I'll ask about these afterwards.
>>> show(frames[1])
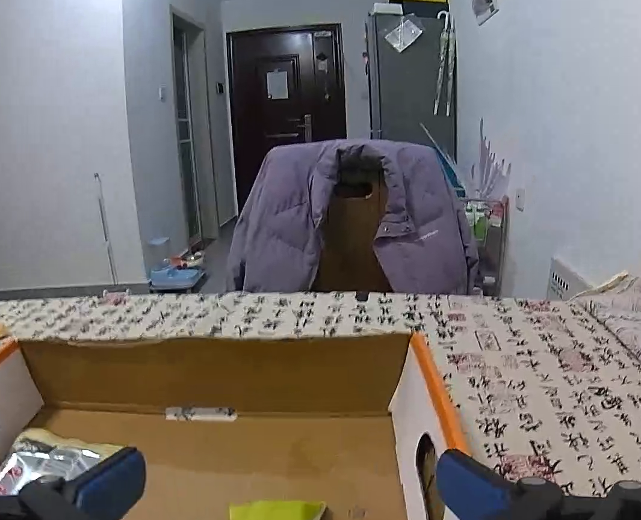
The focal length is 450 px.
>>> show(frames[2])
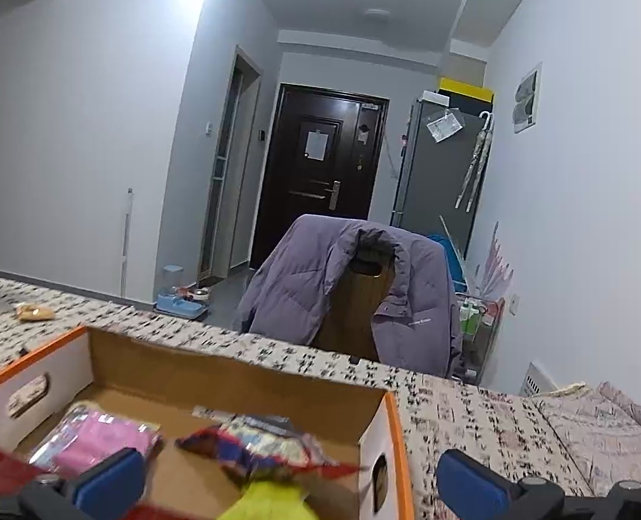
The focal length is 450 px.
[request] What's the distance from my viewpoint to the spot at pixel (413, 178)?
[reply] That's 3022 mm.
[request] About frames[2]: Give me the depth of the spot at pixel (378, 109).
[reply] Somewhere near 4613 mm.
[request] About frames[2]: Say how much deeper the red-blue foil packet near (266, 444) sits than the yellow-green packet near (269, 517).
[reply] It's 111 mm farther away.
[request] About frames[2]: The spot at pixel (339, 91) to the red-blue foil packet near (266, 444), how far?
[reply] Somewhere around 4732 mm.
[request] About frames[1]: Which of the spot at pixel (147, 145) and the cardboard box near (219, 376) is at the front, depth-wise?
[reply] The cardboard box near (219, 376), by the look of it.
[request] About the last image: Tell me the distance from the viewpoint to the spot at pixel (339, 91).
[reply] It's about 4607 mm away.
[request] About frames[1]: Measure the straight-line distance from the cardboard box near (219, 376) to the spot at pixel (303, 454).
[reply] ~84 mm
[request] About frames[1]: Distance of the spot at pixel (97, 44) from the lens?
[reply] 2289 mm or so.
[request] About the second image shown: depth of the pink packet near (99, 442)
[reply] 298 mm or so.
